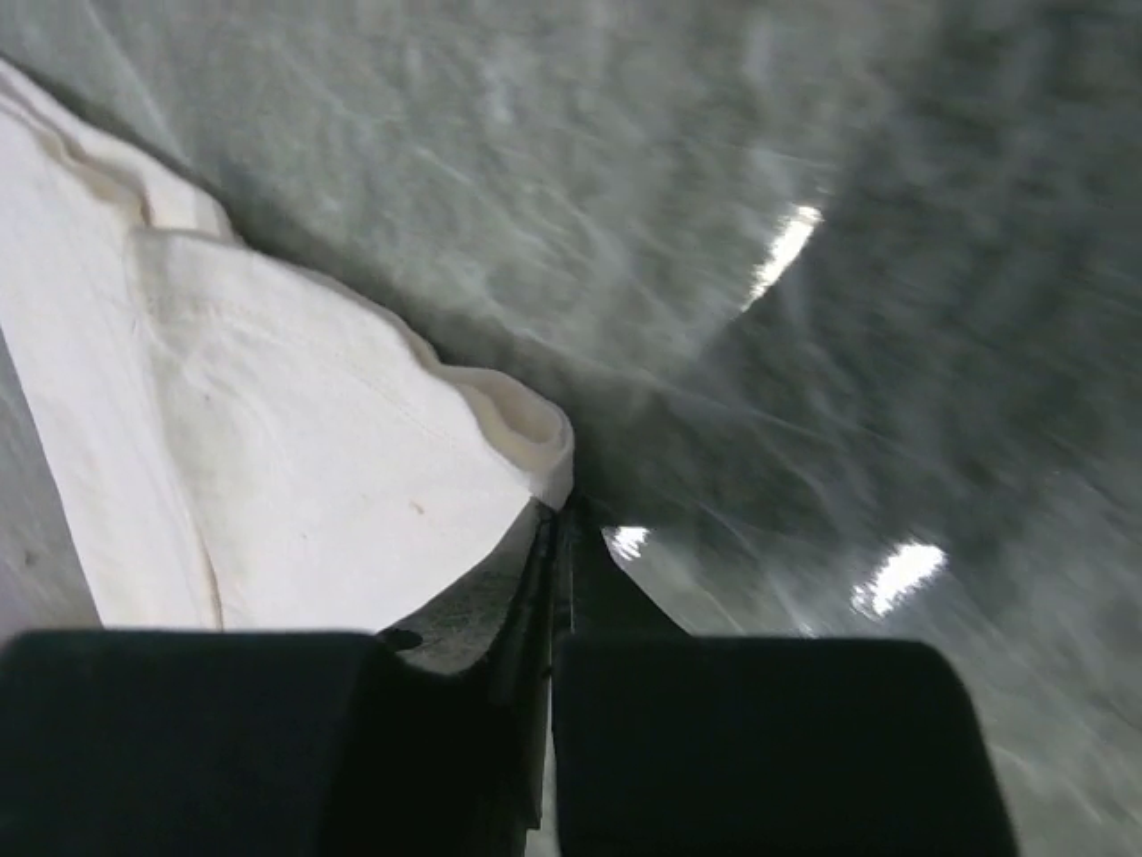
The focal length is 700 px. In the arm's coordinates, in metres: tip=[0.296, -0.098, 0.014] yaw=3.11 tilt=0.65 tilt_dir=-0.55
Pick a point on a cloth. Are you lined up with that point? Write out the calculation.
Cloth: pixel (272, 459)
Where the gripper would land if lowered straight down: (566, 506)
Gap right in the picture ≈ -0.101 m
Gap up in the picture ≈ -0.023 m (measured in the arm's xy plane; from this camera angle, the point appears above the landing spot)
Picture right, in the arm's axes = (cos(yaw), sin(yaw)) = (cos(3.11), sin(3.11)) = (-1.000, 0.032)
Picture up, in the arm's axes = (-sin(yaw), cos(yaw)) = (-0.032, -1.000)
Move = gap right × picture right + gap up × picture up = -0.101 × (-1.000, 0.032) + (-0.023) × (-0.032, -1.000) = (0.102, 0.020) m
Goal = tip + move = (0.296, -0.098) + (0.102, 0.020) = (0.398, -0.078) m
Length of the move = √(0.102² + 0.020²) = 0.104 m
Lined up (within 0.02 m)? 0.104 ≥ 0.02, so no
